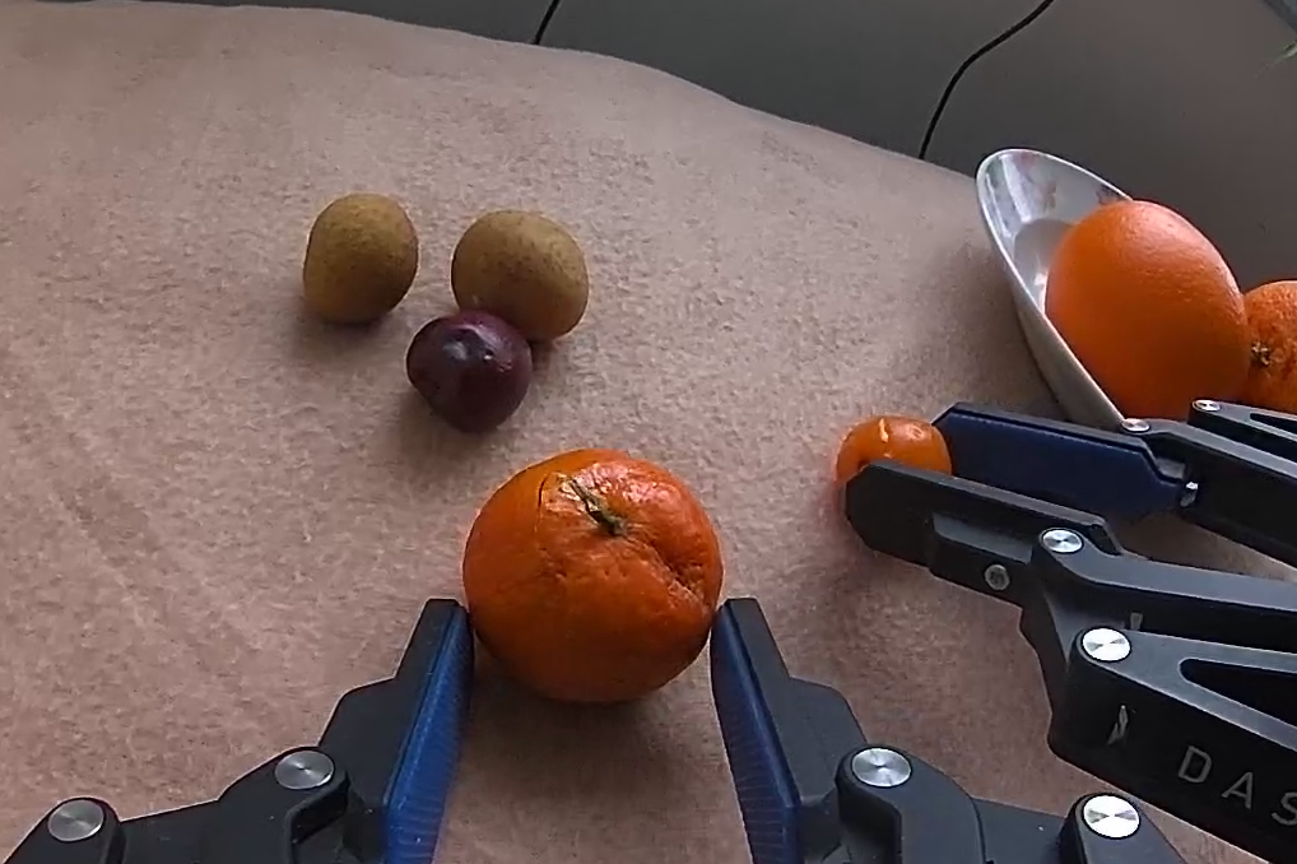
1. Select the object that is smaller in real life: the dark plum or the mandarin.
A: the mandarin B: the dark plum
B
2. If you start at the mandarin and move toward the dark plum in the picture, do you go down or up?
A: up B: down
A
